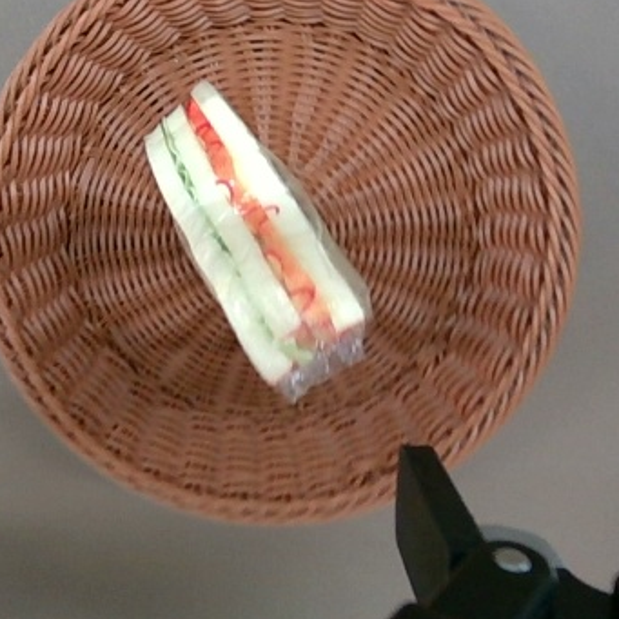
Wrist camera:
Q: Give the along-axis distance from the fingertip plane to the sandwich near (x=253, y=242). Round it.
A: 5 in.
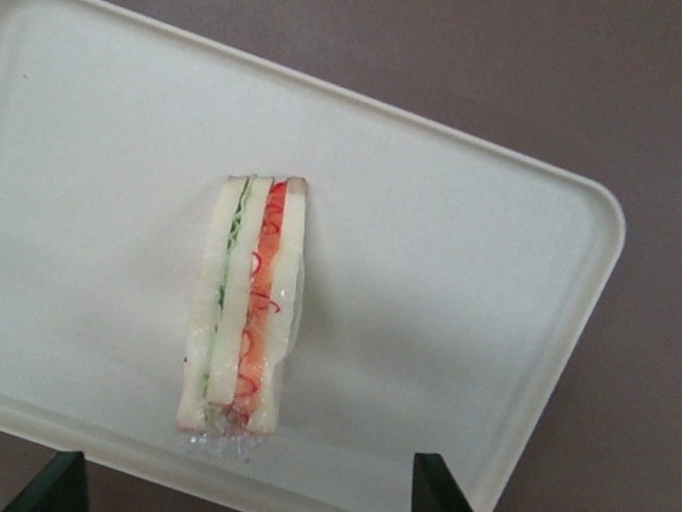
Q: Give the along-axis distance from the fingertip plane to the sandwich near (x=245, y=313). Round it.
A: 5 in.
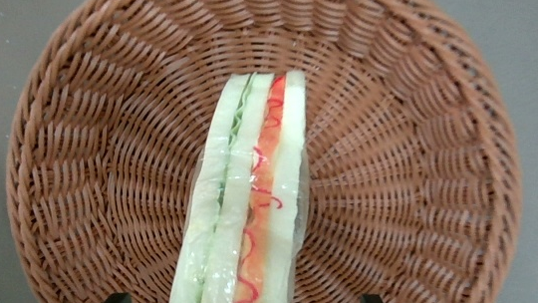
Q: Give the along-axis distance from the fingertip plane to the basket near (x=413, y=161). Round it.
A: 4 in.
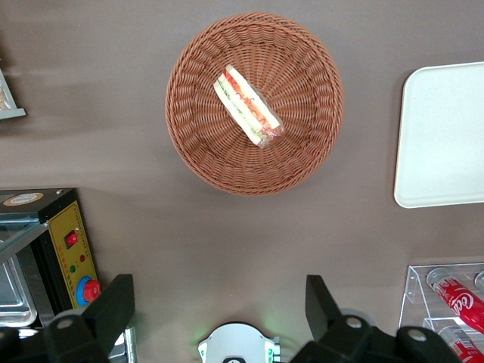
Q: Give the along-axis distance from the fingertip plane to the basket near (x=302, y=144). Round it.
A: 15 in.
